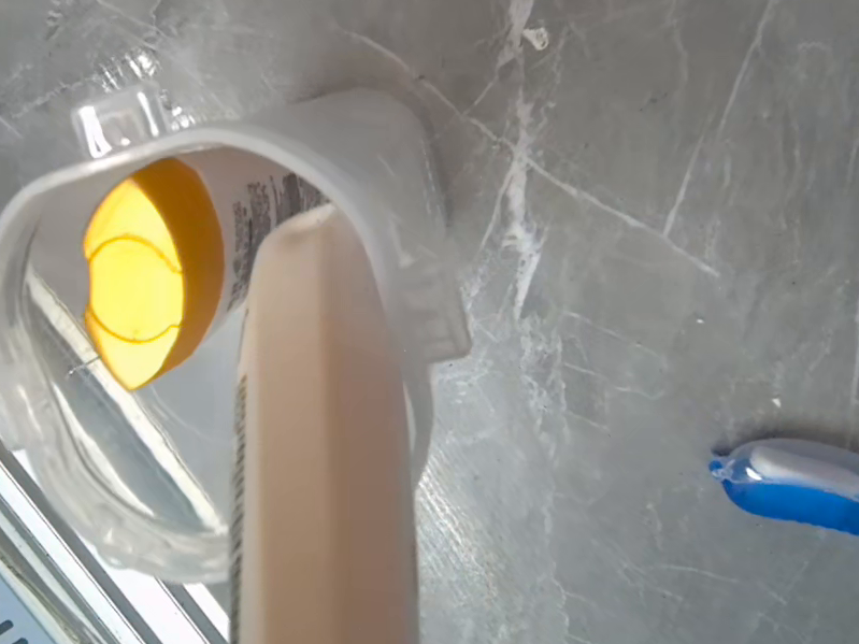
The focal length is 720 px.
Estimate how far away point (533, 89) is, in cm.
22.7
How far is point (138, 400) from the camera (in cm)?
29.5
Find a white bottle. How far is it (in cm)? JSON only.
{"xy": [325, 499], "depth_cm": 8.1}
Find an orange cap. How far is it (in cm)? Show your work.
Pixel: (144, 284)
Edge pixels: (89, 276), (223, 274)
Apparent span = sqrt((223 - 89)**2 + (276 - 274)**2) = 134 px
Actual span ~ 2.6 cm
Distance from the camera = focal length * actual span / apparent span = 720 * 2.6 / 134 = 14.0 cm
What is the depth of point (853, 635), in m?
0.257
